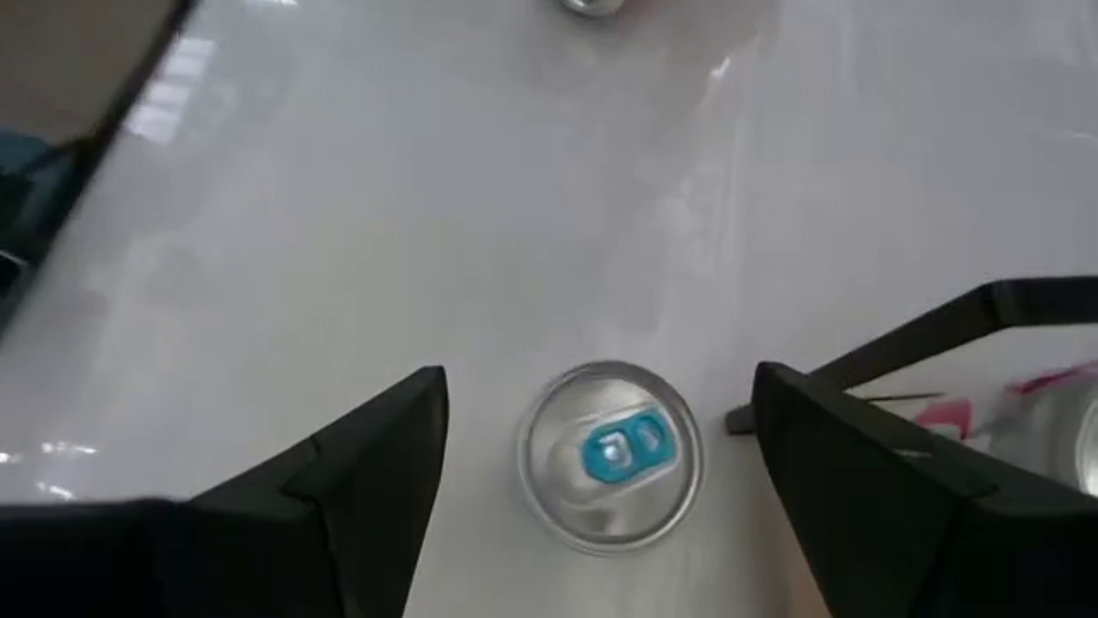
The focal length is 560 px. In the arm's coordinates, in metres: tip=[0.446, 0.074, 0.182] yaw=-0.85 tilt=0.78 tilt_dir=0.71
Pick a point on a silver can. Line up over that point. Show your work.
Silver can: pixel (620, 483)
Spot straight below the gripper: (565, 499)
Gap right in the picture ≈ 0.010 m
Gap up in the picture ≈ -0.008 m (measured in the arm's xy plane; from this camera angle, the point appears above the landing spot)
Picture right, in the arm's axes = (cos(yaw), sin(yaw)) = (cos(-0.85), sin(-0.85)) = (0.660, -0.751)
Picture up, in the arm's axes = (-sin(yaw), cos(yaw)) = (0.751, 0.660)
Move = gap right × picture right + gap up × picture up = 0.010 × (0.660, -0.751) + (-0.008) × (0.751, 0.660) = (0.001, -0.013) m
New position = tip + move = (0.446, 0.074) + (0.001, -0.013) = (0.447, 0.061) m
Distance to move = √(0.001² + (-0.013)²) = 0.013 m
Lined up before moving (within 0.02 m)? 0.013 < 0.02, so yes
